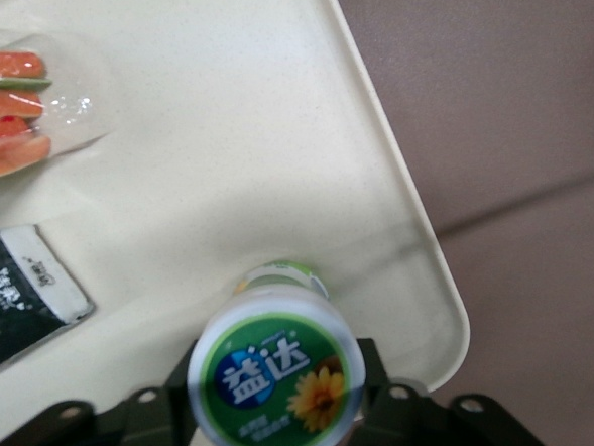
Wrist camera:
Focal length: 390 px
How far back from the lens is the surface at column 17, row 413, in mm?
The surface at column 17, row 413 appears at a camera distance of 227 millimetres.
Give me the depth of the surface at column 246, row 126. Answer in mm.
The camera is separated from the surface at column 246, row 126 by 189 millimetres.
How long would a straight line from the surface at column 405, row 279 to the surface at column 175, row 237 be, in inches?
The estimated distance from the surface at column 175, row 237 to the surface at column 405, row 279 is 4.7 inches.
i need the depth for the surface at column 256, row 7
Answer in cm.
The estimated depth of the surface at column 256, row 7 from the camera is 17.9 centimetres.
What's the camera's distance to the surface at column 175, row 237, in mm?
The range from the camera to the surface at column 175, row 237 is 202 millimetres.
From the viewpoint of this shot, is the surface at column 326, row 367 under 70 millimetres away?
No
